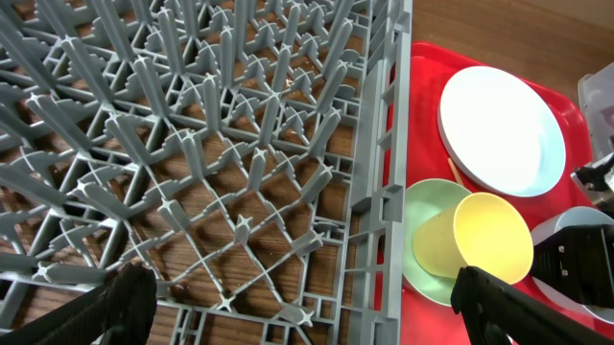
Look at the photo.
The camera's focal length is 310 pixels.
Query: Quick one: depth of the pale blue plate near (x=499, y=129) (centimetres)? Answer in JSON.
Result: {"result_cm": 41.4}
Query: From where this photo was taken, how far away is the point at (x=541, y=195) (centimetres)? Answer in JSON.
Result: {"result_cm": 39.6}
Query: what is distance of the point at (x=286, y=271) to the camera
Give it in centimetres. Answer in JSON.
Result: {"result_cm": 29.2}
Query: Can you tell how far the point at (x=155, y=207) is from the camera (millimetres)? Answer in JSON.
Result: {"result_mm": 287}
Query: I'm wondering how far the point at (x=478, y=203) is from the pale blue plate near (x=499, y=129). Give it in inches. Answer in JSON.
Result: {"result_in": 7.7}
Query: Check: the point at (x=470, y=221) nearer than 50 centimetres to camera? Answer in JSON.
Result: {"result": true}
